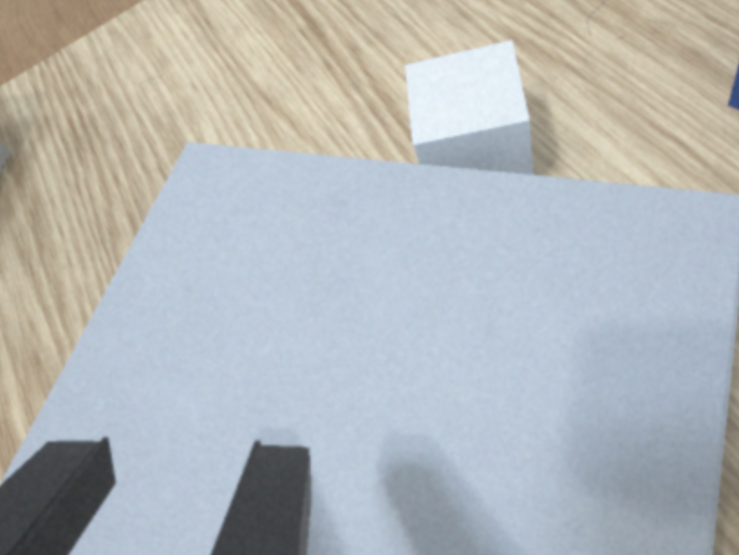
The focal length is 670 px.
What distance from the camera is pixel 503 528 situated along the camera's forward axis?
0.101 metres

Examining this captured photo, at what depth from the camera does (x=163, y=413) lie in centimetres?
12.8

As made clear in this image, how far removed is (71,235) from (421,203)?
0.362 feet

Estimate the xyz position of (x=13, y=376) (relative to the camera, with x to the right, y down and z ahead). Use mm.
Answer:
(-90, 25, 172)

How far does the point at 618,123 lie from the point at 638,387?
0.080 m

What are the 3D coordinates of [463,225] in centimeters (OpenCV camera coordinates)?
(1.8, -1.0, 13.2)

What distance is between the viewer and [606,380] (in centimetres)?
10.9

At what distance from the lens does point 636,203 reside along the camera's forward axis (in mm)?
124

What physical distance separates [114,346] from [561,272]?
0.090 m

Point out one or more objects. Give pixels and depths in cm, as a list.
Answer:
- box (416,385): 11.7 cm
- block (470,111): 14.4 cm

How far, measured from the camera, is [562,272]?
121 millimetres

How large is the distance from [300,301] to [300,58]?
0.335 ft

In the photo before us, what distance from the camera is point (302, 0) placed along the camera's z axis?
22.0 cm

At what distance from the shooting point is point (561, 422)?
4.23 inches

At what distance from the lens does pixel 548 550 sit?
0.098m
